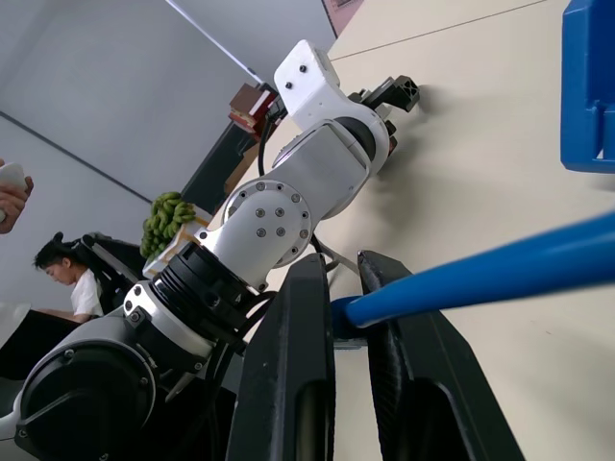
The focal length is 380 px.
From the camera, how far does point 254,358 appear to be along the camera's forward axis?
0.063 meters

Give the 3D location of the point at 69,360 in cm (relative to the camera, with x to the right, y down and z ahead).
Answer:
(-11.9, 6.7, 19.1)

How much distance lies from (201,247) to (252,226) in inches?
1.27

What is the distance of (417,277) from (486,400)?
2.3cm

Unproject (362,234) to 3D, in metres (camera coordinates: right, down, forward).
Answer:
(0.048, 0.004, 0.305)

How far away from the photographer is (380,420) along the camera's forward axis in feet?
0.230

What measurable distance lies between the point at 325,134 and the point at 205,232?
0.097 metres

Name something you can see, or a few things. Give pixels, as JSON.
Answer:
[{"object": "blue cable", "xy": [500, 266]}]

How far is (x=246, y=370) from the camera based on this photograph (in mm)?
62

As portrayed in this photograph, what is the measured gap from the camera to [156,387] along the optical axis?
0.214 m

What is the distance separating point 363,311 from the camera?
0.070 meters

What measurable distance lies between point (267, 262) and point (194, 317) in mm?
52

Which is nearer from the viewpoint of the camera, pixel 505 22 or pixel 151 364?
pixel 151 364

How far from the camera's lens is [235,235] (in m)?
0.220

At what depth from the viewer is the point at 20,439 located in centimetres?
18.4

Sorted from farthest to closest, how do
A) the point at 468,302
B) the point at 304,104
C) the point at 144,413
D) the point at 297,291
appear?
the point at 304,104
the point at 144,413
the point at 297,291
the point at 468,302

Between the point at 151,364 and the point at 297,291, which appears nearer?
the point at 297,291

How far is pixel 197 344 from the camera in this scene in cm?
21.8
